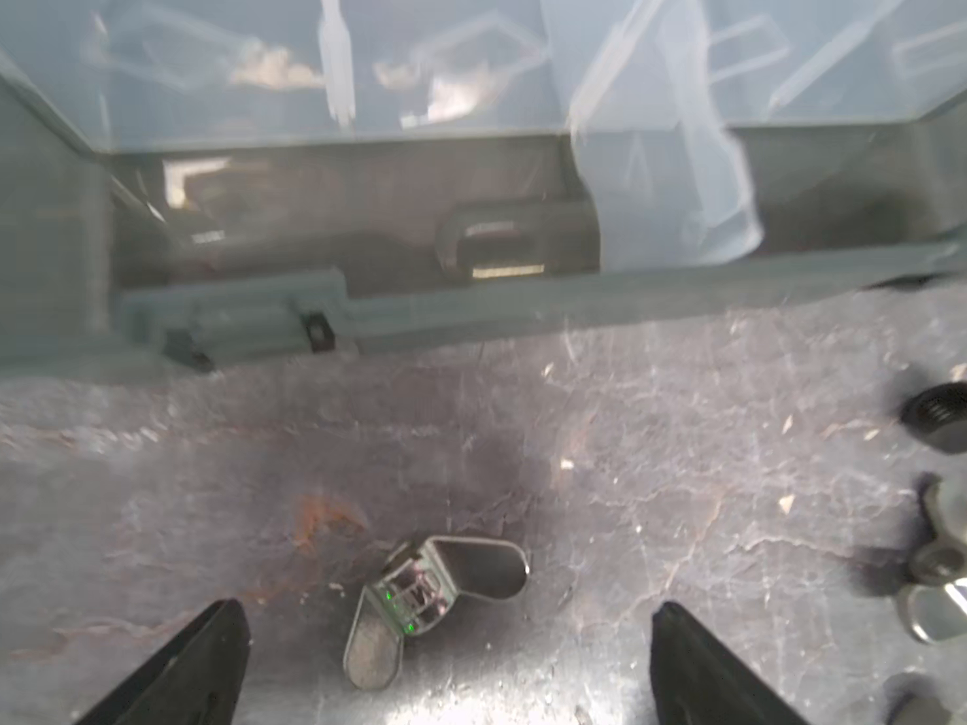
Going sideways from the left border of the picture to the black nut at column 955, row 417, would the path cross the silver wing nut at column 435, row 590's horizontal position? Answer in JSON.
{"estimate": "yes"}
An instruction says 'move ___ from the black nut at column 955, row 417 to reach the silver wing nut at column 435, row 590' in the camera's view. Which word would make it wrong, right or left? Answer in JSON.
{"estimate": "right"}
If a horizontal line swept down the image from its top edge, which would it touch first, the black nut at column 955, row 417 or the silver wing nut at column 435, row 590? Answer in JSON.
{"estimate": "the black nut"}
